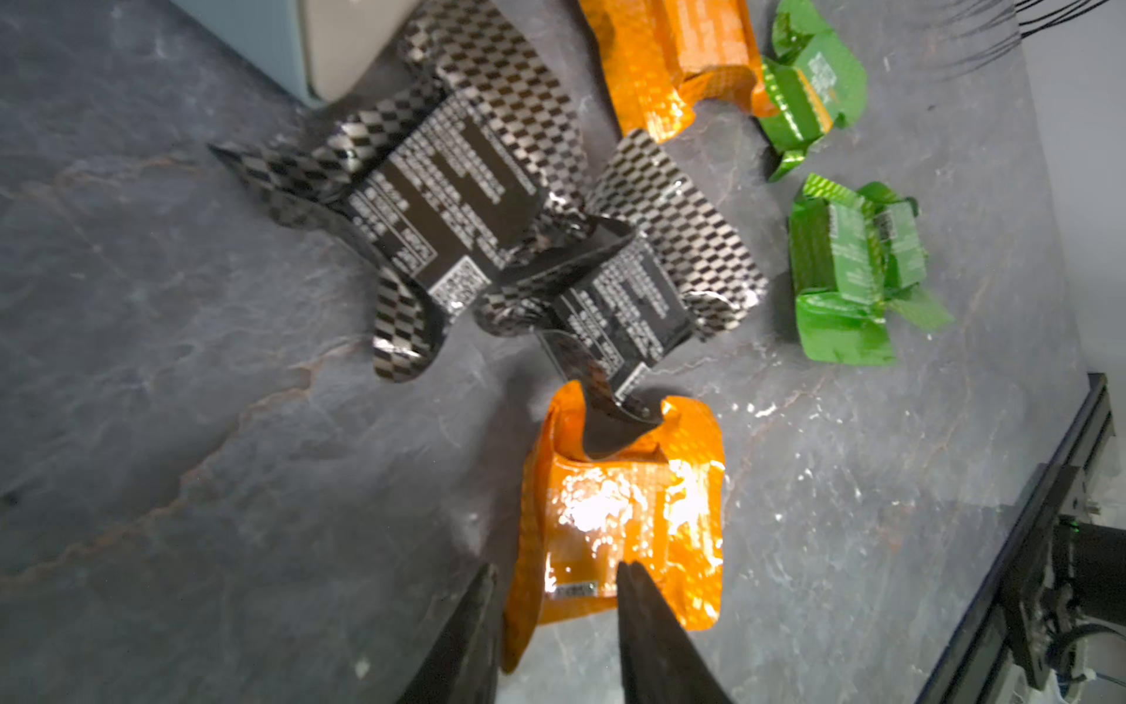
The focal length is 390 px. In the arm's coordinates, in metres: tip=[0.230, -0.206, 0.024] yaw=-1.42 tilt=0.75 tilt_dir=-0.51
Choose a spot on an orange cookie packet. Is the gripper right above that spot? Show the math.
Orange cookie packet: pixel (623, 507)
Spot straight below the gripper: (559, 578)
Gap right in the image ≈ 0.020 m
Gap up in the image ≈ 0.013 m
Image right, in the arm's axes = (cos(yaw), sin(yaw)) = (cos(-1.42), sin(-1.42)) = (0.150, -0.989)
Image up, in the arm's axes = (-sin(yaw), cos(yaw)) = (0.989, 0.150)
Move = gap right × image right + gap up × image up = 0.020 × (0.150, -0.989) + 0.013 × (0.989, 0.150) = (0.016, -0.018) m
New position = tip + move = (0.230, -0.206) + (0.016, -0.018) = (0.246, -0.224) m
Distance to move = √(0.016² + (-0.018)²) = 0.024 m
Lined up (within 0.02 m)? 0.024 ≥ 0.02, so no
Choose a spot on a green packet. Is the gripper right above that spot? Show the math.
Green packet: pixel (858, 255)
Spot straight below the gripper: (559, 578)
Gap right in the image ≈ 0.155 m
Gap up in the image ≈ 0.101 m
Image right, in the arm's axes = (cos(yaw), sin(yaw)) = (cos(-1.42), sin(-1.42)) = (0.150, -0.989)
Image up, in the arm's axes = (-sin(yaw), cos(yaw)) = (0.989, 0.150)
Move = gap right × image right + gap up × image up = 0.155 × (0.150, -0.989) + 0.101 × (0.989, 0.150) = (0.123, -0.138) m
New position = tip + move = (0.230, -0.206) + (0.123, -0.138) = (0.353, -0.344) m
Distance to move = √(0.123² + (-0.138)²) = 0.185 m
Lined up (within 0.02 m)? 0.185 ≥ 0.02, so no
